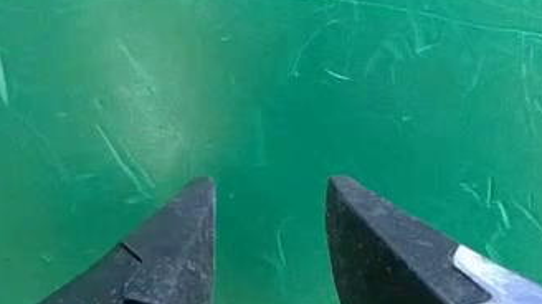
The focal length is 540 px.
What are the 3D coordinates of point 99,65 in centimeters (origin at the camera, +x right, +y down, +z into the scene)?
(-4.0, -2.0, 12.1)

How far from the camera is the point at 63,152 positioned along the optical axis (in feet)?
0.402

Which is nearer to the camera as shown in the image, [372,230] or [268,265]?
[372,230]

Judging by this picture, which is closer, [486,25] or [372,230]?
[372,230]

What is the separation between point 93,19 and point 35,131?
3.0 centimetres

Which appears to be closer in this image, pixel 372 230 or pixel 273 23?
pixel 372 230

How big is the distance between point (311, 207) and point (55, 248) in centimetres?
6.0

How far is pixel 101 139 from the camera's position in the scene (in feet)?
0.400

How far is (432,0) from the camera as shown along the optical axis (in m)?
0.121

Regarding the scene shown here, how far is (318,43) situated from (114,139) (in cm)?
5.1

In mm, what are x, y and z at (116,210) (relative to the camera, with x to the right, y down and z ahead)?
(-36, 14, 123)

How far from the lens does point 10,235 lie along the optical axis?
4.87 inches

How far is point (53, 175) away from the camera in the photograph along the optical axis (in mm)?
123

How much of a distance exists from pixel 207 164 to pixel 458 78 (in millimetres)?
59

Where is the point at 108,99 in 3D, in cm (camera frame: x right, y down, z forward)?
(-3.8, -1.2, 12.1)

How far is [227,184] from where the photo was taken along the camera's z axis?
0.404ft

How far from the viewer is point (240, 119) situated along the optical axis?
12.2cm

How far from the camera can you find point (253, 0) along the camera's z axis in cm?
12.0

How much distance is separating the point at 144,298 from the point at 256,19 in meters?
0.076

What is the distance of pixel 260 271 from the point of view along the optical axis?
0.124 meters

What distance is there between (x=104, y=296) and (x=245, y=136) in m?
0.066
